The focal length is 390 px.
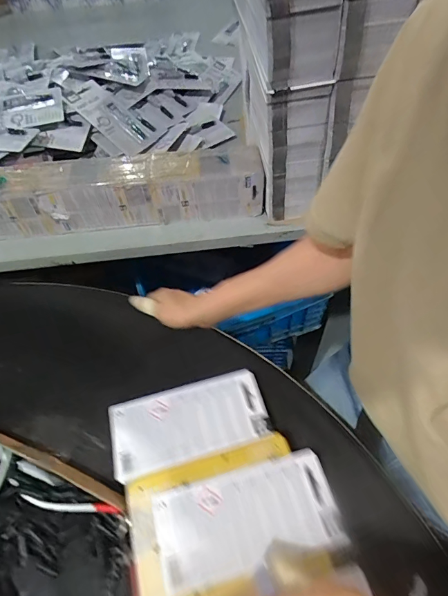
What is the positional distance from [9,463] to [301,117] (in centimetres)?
52.2

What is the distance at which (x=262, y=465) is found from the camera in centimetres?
37.6

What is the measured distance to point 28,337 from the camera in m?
0.54

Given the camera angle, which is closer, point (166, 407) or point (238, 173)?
point (166, 407)

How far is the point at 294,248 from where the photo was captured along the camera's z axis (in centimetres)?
45.7

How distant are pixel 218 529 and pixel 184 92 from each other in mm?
796

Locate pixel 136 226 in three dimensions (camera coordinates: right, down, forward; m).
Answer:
(-0.141, -0.115, 0.629)

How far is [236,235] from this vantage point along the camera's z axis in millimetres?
620

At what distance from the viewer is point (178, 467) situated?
0.39 m

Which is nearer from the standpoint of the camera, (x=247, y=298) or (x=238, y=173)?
(x=247, y=298)

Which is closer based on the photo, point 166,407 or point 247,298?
point 166,407

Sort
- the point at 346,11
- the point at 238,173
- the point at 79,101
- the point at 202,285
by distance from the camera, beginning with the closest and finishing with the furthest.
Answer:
the point at 346,11 → the point at 238,173 → the point at 79,101 → the point at 202,285

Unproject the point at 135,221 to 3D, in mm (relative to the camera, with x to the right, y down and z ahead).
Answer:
(-142, -123, 622)

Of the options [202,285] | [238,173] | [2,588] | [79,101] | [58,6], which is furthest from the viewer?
[58,6]

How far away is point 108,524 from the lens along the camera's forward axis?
0.37 metres

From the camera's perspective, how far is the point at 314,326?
836mm

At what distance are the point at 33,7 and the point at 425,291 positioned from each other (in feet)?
4.81

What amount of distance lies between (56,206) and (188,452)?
404 mm

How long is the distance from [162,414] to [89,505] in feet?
0.36

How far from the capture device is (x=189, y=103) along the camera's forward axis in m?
0.80

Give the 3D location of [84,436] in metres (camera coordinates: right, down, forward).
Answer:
(-0.158, 0.156, 0.439)

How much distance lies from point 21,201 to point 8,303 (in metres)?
0.15

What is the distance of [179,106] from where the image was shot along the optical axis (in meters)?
0.78
